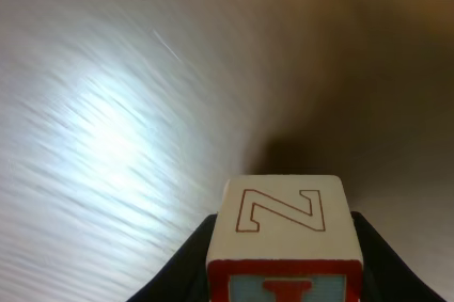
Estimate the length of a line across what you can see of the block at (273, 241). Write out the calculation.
Actual size ≈ 3.0 cm
Edges: (212, 241), (357, 241)
Size in pixels = 357 − 212 = 145 px
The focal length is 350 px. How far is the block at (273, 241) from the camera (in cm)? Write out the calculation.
Depth = focal length × actual size / size in pixels = 350 × 3.0 / 145 = 7.2 cm
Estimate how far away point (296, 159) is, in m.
0.108
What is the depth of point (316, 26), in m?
0.096
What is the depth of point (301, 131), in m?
0.106
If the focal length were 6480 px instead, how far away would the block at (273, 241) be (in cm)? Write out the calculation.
Depth = focal length × actual size / size in pixels = 6480 × 3.0 / 145 = 134.1 cm
